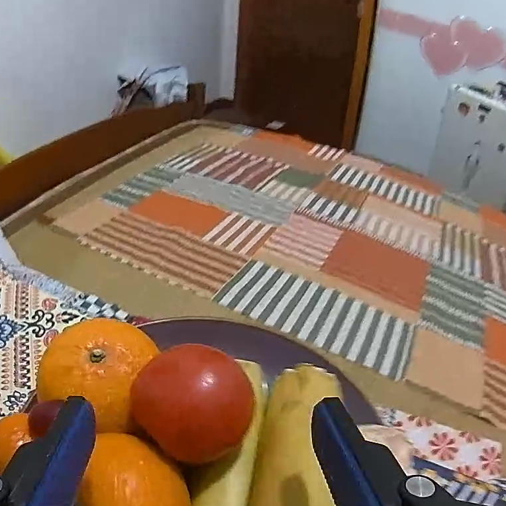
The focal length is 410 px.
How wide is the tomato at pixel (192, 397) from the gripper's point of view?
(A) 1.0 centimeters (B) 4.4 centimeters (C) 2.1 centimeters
B
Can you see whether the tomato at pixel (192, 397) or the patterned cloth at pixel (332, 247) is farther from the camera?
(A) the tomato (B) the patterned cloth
B
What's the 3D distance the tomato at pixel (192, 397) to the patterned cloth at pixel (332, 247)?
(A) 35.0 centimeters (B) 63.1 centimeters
B
